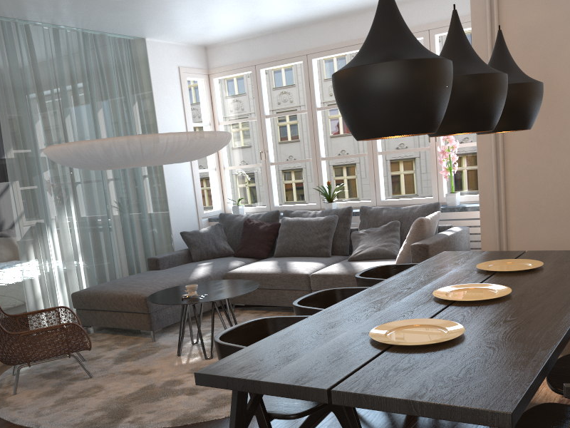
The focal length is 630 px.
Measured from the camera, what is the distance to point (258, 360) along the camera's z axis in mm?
2213

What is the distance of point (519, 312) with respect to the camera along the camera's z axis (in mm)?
2481

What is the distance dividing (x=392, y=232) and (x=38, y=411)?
130 inches

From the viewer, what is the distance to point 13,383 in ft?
14.7

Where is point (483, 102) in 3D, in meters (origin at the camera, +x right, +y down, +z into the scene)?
(0.81, -0.45, 2.61)

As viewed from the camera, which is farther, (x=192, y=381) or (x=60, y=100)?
(x=60, y=100)

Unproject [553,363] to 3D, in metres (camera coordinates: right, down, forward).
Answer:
(0.87, 0.48, 1.97)

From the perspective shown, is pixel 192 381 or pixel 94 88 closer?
pixel 192 381

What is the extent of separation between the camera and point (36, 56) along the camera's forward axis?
19.1 feet

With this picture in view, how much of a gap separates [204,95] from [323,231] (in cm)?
2125

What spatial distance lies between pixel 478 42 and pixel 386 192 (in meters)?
59.6

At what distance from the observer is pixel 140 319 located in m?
5.26

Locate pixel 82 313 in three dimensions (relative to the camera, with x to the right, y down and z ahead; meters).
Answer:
(-1.82, 0.89, 5.68)

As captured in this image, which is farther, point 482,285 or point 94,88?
point 94,88

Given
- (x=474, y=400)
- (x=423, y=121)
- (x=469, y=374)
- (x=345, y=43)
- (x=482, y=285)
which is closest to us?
(x=474, y=400)

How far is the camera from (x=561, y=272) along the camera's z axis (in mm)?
3163

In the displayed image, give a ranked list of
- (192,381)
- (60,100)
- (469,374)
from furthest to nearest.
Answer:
(60,100)
(192,381)
(469,374)

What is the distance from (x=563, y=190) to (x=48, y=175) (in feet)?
14.4

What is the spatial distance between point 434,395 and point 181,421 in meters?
2.09

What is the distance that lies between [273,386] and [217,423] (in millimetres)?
1566

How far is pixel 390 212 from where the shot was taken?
19.5 ft

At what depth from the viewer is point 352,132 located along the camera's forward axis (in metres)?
2.20

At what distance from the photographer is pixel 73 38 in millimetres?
6177
